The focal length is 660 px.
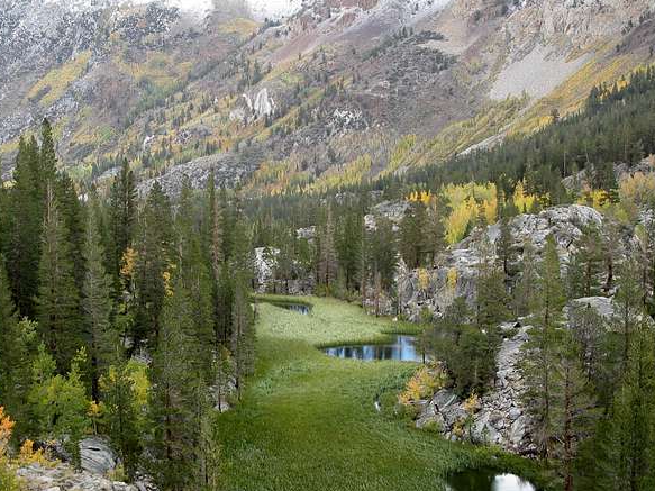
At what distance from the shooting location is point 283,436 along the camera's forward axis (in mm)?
54949

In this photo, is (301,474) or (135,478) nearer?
(135,478)

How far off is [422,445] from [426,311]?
26.5m

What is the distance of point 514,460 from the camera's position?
50.5 m

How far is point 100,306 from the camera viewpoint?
166ft

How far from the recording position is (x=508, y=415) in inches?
2177

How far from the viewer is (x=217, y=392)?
61.5 meters

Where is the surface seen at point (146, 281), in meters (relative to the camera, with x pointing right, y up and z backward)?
(-17.83, -3.60, -64.39)

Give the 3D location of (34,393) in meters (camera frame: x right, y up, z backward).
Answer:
(-18.48, -9.37, -40.66)

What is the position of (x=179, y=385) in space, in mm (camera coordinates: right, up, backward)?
(-8964, -8498, -39419)

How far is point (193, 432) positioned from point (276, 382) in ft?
106

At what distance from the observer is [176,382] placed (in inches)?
1552

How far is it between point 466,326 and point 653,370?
27.1 m

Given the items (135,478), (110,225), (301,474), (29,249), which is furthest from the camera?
(110,225)

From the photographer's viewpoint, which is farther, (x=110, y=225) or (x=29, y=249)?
(x=110, y=225)

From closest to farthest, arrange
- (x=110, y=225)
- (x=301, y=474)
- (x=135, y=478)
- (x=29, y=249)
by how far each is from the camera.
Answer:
(x=135, y=478), (x=301, y=474), (x=29, y=249), (x=110, y=225)

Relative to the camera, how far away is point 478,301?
66346mm

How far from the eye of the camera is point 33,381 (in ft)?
136

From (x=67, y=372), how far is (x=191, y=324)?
11.3m

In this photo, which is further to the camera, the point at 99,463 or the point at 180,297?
the point at 180,297

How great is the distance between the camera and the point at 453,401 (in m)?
60.3

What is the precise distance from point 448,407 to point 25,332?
36237 mm

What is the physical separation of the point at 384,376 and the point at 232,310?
18.6m
